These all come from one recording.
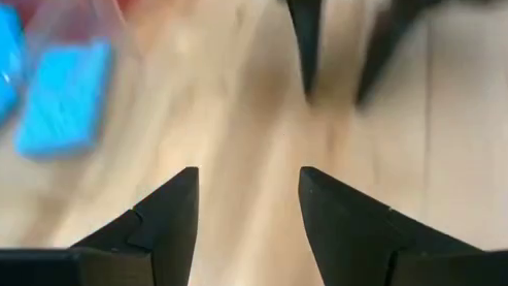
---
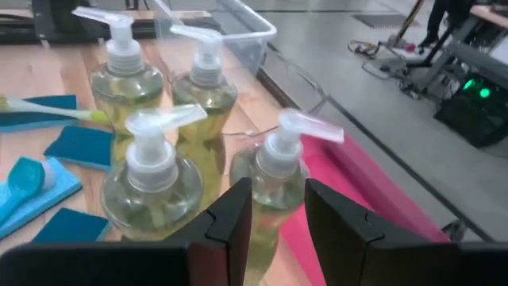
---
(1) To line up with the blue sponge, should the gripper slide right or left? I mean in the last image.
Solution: Left.
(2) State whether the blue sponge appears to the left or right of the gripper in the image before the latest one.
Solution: Left.
